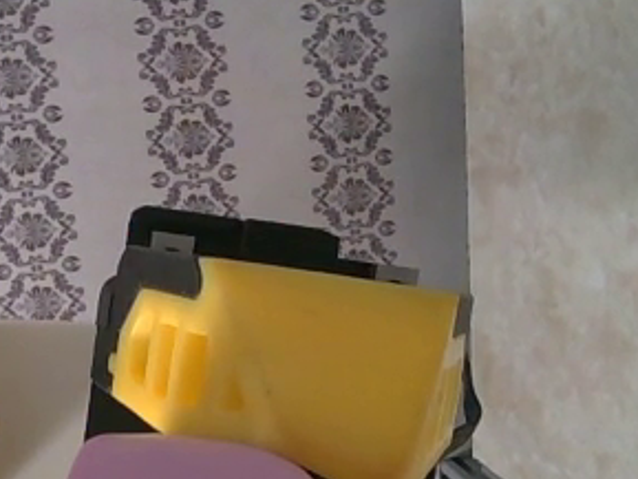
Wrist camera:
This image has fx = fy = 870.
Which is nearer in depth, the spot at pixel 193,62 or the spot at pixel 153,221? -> the spot at pixel 153,221
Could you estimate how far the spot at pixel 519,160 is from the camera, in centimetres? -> about 62 cm
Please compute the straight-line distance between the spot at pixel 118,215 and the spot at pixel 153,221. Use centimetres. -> about 54 cm
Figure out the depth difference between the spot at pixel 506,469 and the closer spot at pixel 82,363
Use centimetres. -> about 50 cm
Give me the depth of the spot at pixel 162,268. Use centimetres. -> about 13 cm
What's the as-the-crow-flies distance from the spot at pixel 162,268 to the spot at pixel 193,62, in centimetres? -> about 60 cm
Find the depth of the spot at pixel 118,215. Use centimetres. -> about 70 cm
